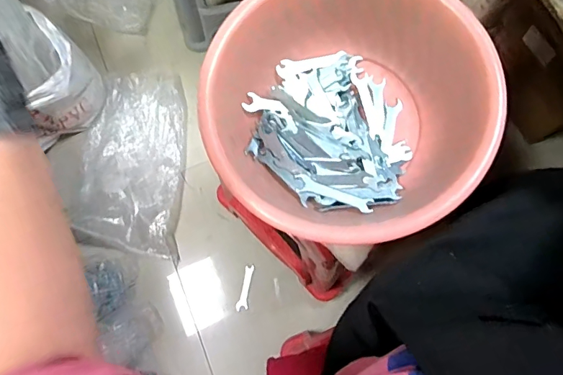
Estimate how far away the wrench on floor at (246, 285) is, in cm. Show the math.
Opposite edges: (249, 264), (241, 311)
Physical span ≈ 12.1 cm
Apparent span = √((249 − 241)² + (311 − 264)²) = 48 px
Focal length ≈ 430 px
Depth = focal length × physical span ÷ apparent span = 430 × 12.1 ÷ 48 = 108.4 cm
